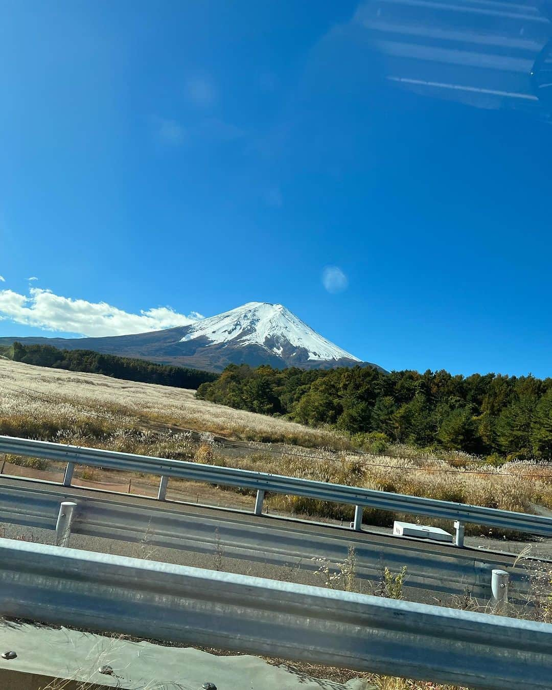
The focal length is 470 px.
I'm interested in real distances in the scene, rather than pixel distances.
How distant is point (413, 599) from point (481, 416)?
48.6 metres

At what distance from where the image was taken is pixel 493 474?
20.1 m

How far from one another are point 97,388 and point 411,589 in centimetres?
4197

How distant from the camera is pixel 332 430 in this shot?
48.2 meters

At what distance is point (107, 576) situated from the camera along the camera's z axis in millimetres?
2195

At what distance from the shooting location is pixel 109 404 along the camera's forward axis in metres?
29.0

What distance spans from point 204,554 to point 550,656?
185 inches

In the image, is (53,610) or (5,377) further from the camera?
(5,377)

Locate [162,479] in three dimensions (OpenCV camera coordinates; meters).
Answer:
(-2.22, 2.63, 9.23)

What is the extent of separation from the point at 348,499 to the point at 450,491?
6781 mm

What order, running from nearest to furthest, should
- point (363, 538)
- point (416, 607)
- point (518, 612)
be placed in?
point (416, 607) → point (518, 612) → point (363, 538)

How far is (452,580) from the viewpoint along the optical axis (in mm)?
6438

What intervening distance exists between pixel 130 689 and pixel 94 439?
1541 cm

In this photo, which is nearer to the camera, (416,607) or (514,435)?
(416,607)

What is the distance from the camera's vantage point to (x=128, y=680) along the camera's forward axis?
268cm

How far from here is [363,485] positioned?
13812 millimetres

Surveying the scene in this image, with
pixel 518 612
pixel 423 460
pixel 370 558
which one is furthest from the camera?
pixel 423 460

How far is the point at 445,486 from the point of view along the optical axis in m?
14.5

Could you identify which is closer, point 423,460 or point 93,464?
point 93,464

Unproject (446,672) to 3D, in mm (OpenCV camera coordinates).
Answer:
(778, 1490, 2150)

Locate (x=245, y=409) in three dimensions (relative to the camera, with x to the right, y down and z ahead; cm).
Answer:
(-471, 993, 7319)

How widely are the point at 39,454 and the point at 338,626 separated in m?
8.59

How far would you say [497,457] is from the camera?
3459cm
